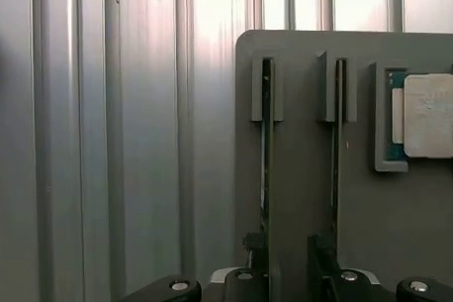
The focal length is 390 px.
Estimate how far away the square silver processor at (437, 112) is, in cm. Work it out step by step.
Physical size ≈ 4.3 cm
Edges: (437, 73), (437, 157)
Size in pixels = 157 − 73 = 84 px
Depth = focal length × physical size ÷ size in pixels = 390 × 4.3 ÷ 84 = 20.0 cm
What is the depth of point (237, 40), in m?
0.21
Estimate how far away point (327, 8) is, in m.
0.22
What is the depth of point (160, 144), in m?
0.22
